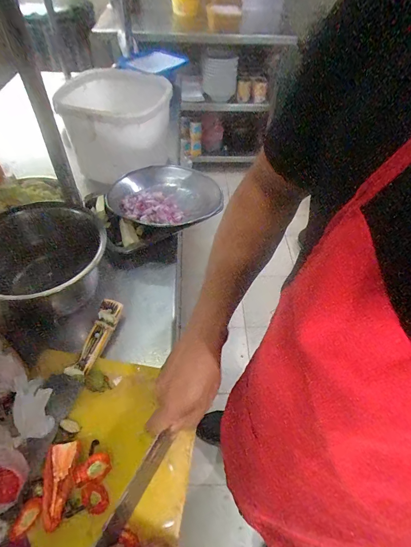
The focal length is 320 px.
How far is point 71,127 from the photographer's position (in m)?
0.601

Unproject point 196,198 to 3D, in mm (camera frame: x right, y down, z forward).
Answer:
(-18, -152, 649)

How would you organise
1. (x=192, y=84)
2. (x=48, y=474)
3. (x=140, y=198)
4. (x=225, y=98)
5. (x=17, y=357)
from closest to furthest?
1. (x=48, y=474)
2. (x=17, y=357)
3. (x=140, y=198)
4. (x=192, y=84)
5. (x=225, y=98)

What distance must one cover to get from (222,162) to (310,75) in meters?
0.606

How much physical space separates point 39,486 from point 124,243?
35.7 cm

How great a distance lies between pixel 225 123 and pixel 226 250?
1.617 metres

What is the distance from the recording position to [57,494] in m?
0.343

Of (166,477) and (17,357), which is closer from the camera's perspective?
(166,477)

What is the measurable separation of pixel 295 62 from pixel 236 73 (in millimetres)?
293

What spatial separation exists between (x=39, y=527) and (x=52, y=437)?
8.3cm

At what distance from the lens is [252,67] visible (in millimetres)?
1724

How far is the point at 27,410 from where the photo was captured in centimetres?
35.4

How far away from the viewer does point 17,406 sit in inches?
13.76

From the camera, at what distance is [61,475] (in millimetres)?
352

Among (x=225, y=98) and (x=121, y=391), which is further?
(x=225, y=98)

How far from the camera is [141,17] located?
1364mm

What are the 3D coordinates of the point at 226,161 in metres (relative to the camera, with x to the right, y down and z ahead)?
(0.121, -0.661, 1.874)

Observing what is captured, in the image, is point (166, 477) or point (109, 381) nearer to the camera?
point (166, 477)

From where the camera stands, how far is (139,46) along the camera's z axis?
1.202 metres

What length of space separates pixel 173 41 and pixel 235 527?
1.729 metres

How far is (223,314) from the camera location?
396 millimetres

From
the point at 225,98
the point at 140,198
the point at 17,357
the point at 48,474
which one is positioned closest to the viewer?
the point at 48,474

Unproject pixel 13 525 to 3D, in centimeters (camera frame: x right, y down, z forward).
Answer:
(-19.2, 25.3, 32.0)
